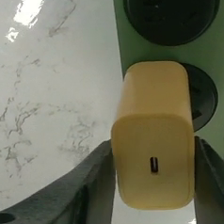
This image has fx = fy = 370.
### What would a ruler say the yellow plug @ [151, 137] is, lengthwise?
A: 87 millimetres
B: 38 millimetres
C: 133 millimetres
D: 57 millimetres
D

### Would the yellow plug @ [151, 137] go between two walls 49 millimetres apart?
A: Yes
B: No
A

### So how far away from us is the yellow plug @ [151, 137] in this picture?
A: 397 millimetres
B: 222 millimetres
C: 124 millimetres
C

